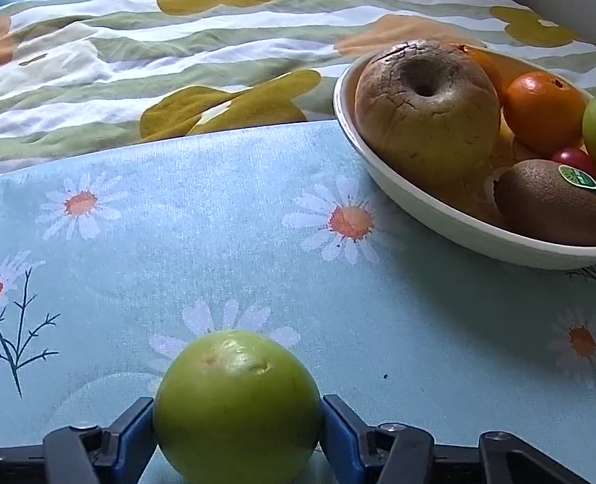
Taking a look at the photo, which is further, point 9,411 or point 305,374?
point 9,411

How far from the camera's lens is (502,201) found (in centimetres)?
21.8

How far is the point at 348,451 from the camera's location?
108 millimetres

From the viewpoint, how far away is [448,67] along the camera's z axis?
0.677 feet

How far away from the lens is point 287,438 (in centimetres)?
12.2

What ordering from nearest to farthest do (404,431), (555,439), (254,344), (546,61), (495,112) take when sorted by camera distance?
1. (404,431)
2. (254,344)
3. (555,439)
4. (495,112)
5. (546,61)

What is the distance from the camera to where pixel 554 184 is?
200mm

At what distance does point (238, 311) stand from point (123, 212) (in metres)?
0.09

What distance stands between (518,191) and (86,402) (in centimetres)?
21.1

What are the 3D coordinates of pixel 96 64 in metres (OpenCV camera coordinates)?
(-0.345, -0.325, 0.761)

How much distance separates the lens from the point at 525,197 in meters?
0.21

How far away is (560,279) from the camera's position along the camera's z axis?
216 mm

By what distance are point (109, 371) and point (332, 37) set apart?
30.59 inches

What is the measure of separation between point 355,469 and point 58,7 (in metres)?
1.15

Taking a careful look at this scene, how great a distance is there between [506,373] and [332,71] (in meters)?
0.57

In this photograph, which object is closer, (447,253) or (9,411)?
(9,411)

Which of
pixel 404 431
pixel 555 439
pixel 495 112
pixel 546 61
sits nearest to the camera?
pixel 404 431

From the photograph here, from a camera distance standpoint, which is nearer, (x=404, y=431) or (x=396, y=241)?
(x=404, y=431)

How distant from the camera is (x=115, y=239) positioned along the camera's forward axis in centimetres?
23.0

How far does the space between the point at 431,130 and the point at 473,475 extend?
149mm

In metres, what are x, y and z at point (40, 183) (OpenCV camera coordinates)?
(-0.154, -0.039, 0.260)

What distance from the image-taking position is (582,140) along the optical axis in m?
0.25

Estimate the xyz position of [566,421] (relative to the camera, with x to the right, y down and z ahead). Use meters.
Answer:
(0.114, 0.069, 0.166)
